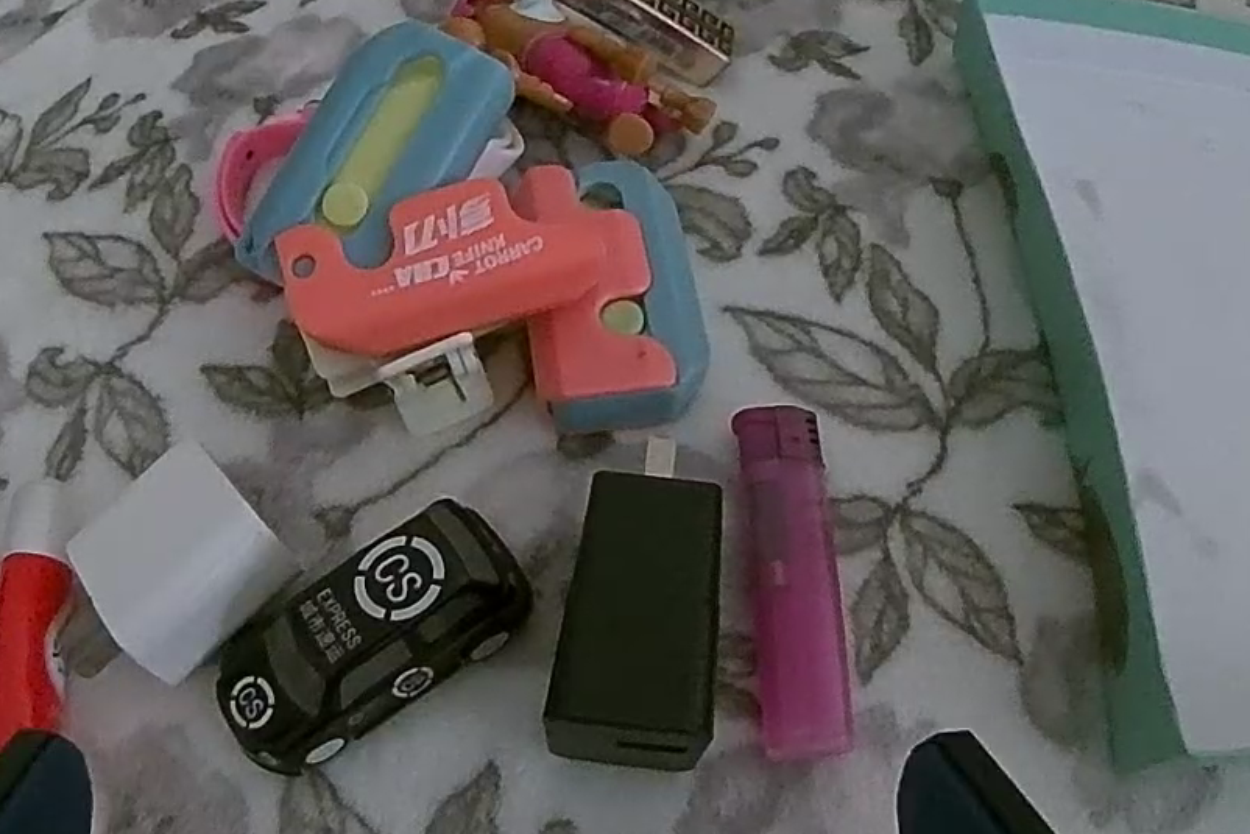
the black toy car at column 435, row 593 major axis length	2.8 inches
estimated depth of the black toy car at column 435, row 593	7.5 inches
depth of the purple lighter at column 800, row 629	7.7 inches
